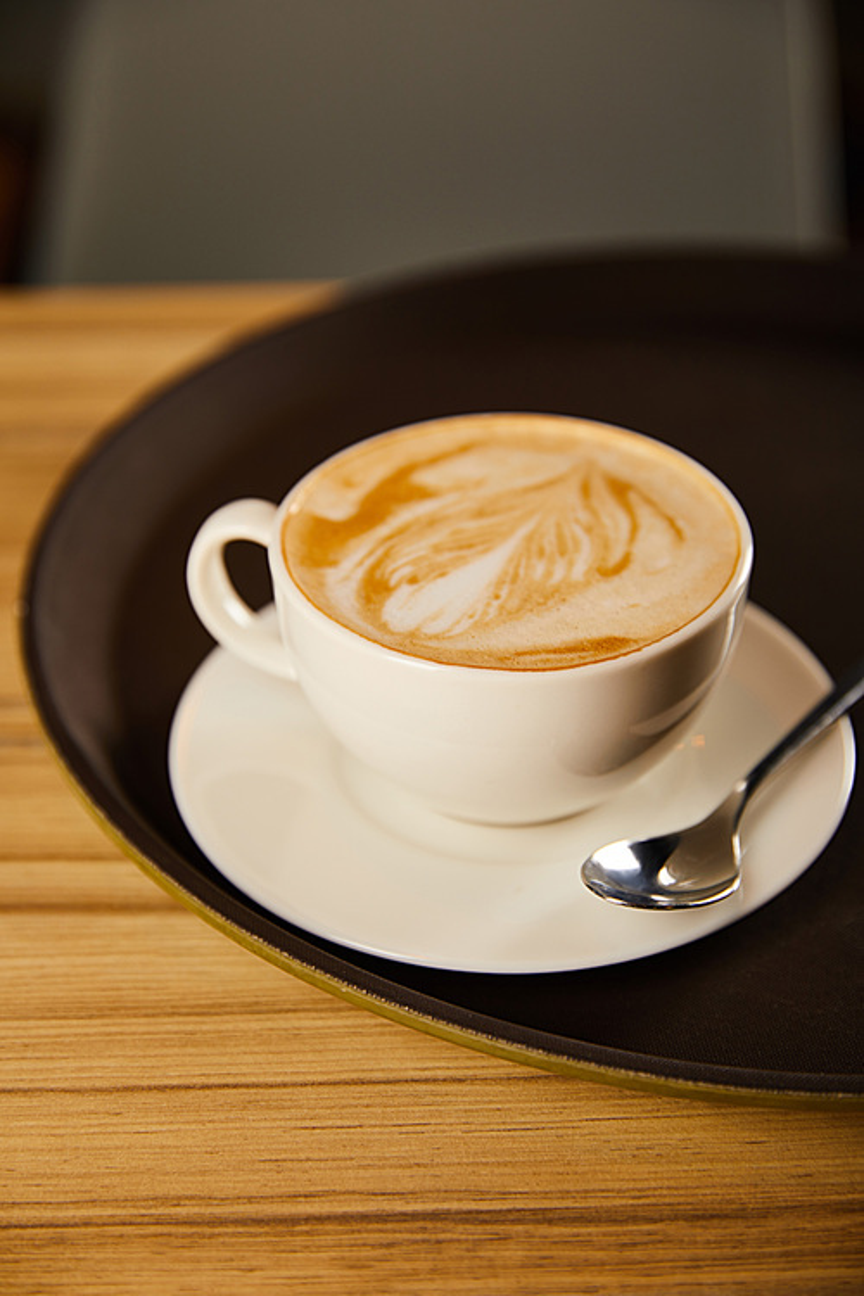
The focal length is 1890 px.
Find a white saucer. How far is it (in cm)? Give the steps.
Pixel: (491, 871)
Edge pixels: (190, 830), (844, 809)
Span in pixels = sqrt((844 - 190)^2 + (830 - 809)^2) = 654 px
Physical span: about 14.3 cm
Depth = focal length * physical span / span in pixels = 1890 * 14.3 / 654 = 41.3 cm
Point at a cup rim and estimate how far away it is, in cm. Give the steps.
Pixel: (520, 673)
Edge pixels: (272, 565), (752, 569)
Span in pixels = sqrt((752 - 272)^2 + (569 - 565)^2) = 480 px
Physical span: about 9.9 cm
Depth = focal length * physical span / span in pixels = 1890 * 9.9 / 480 = 39.0 cm
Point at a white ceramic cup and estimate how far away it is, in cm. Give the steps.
Pixel: (472, 704)
Edge pixels: (203, 621), (685, 730)
Span in pixels = sqrt((685 - 203)^2 + (730 - 621)^2) = 494 px
Physical span: about 10.2 cm
Depth = focal length * physical span / span in pixels = 1890 * 10.2 / 494 = 39.0 cm
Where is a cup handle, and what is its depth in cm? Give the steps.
Pixel: (225, 593)
Edge pixels: (220, 508), (251, 664)
Span in pixels = sqrt((251 - 220)^2 + (664 - 508)^2) = 159 px
Physical span: about 3.7 cm
Depth = focal length * physical span / span in pixels = 1890 * 3.7 / 159 = 44.0 cm
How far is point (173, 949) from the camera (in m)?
0.405
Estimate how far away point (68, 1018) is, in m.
0.391
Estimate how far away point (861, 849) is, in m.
0.415
